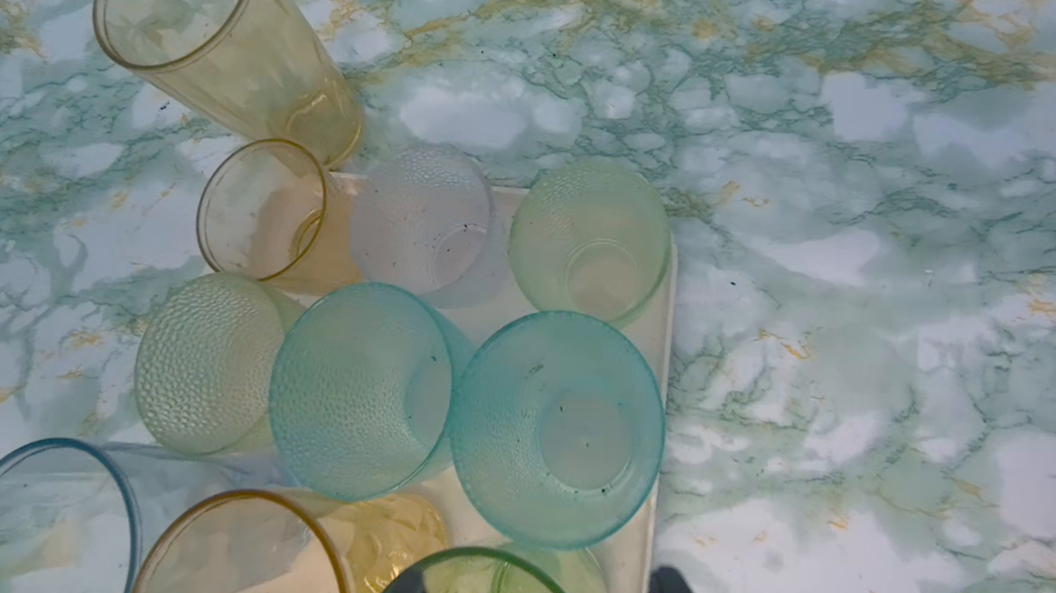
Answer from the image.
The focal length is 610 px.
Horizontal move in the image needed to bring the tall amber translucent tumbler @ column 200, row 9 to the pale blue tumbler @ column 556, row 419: right.
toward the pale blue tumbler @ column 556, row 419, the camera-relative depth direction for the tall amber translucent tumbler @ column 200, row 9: closer
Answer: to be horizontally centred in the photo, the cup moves right.
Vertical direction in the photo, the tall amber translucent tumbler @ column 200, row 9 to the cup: down.
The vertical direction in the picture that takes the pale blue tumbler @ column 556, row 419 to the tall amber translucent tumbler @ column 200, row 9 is up.
